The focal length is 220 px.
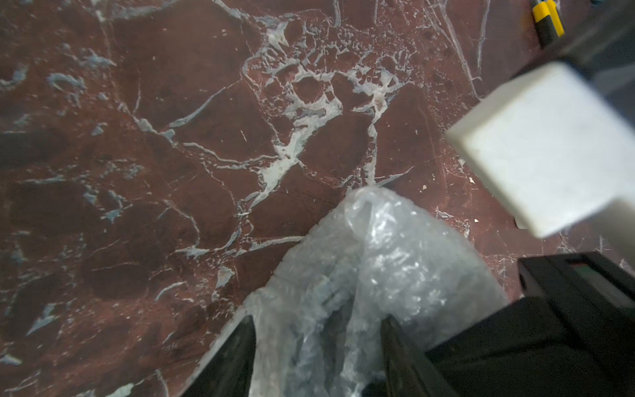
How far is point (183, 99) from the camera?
153 mm

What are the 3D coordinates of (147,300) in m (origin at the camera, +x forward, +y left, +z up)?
(0.138, 0.105, -0.060)

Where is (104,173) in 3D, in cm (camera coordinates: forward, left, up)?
(13.6, 13.0, 1.4)

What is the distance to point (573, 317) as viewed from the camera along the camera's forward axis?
7.4cm

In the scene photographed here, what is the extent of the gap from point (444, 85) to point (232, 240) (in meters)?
0.253

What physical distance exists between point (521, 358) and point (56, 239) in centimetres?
22.4

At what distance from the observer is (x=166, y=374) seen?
0.455ft

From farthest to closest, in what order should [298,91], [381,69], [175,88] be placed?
1. [381,69]
2. [298,91]
3. [175,88]

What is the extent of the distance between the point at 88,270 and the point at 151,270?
31 mm

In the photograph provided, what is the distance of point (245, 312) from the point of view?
0.124 m

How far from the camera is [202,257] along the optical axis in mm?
150

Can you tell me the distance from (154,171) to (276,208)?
0.082 m

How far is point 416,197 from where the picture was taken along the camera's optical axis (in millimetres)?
213

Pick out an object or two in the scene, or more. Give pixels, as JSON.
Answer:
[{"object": "bunched wrap", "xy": [371, 275]}]

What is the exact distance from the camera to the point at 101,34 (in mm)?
140

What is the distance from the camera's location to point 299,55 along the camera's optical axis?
184 mm

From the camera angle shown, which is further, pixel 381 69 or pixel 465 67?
pixel 465 67

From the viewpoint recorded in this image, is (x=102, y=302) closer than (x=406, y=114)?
Yes
